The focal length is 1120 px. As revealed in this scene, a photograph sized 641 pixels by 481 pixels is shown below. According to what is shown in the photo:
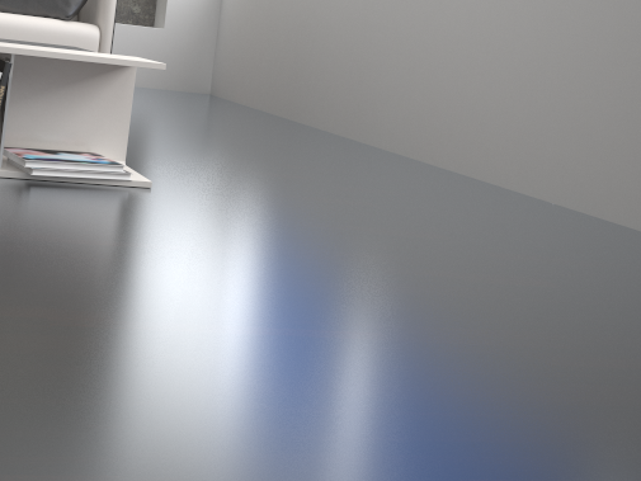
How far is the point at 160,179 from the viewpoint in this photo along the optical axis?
2982 mm

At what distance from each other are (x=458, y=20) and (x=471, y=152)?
1.68 ft

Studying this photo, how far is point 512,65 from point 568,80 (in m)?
0.33

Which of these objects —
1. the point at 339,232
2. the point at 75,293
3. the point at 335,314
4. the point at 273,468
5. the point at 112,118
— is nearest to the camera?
the point at 273,468

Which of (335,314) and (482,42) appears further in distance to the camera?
(482,42)

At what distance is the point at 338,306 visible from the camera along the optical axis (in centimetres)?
184

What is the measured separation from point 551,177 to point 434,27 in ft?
3.28

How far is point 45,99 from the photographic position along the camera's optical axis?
2.92 m

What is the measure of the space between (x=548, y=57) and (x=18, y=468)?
2.93 meters

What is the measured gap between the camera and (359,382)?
1.46 metres

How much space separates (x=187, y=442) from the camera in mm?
1166

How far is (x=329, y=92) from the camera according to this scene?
17.5 feet

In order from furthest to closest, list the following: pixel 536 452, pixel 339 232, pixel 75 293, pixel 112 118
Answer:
pixel 112 118, pixel 339 232, pixel 75 293, pixel 536 452

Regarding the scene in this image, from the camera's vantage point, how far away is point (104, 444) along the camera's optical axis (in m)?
1.12

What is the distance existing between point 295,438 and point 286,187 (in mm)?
1977

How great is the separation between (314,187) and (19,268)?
1559 mm

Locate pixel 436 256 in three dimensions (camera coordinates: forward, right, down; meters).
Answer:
(2.41, 0.24, 0.03)

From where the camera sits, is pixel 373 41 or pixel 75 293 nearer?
pixel 75 293

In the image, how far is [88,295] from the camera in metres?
1.68

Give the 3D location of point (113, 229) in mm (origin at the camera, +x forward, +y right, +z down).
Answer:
(2207, -406, -20)

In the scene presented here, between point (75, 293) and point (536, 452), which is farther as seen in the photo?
point (75, 293)

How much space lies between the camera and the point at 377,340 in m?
1.67

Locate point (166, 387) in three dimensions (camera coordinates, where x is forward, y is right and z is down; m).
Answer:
(1.32, -0.18, 0.17)
